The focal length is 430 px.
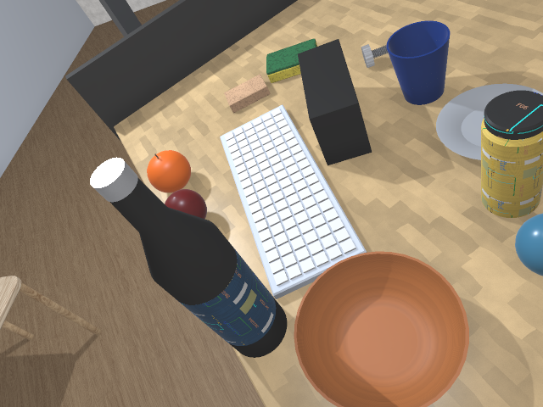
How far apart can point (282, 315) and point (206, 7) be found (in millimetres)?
729

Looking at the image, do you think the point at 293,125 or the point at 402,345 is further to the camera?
the point at 293,125

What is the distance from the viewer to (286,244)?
22.70 inches

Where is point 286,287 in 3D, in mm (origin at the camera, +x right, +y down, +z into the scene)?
(19, 107, 540)

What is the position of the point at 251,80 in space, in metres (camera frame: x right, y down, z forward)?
(-0.040, -0.246, 0.850)

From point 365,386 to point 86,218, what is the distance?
2169mm

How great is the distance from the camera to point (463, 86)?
0.66m

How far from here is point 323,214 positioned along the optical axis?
58.8cm

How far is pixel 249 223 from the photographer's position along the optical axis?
631 mm

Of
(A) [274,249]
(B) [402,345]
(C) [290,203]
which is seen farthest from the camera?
(C) [290,203]

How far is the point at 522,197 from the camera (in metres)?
0.47

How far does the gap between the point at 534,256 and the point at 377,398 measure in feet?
0.68

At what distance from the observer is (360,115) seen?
590mm

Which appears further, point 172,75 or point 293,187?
point 172,75

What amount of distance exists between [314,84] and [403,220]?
9.46 inches

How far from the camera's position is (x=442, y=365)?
0.42m

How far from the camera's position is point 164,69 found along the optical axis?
38.32 inches
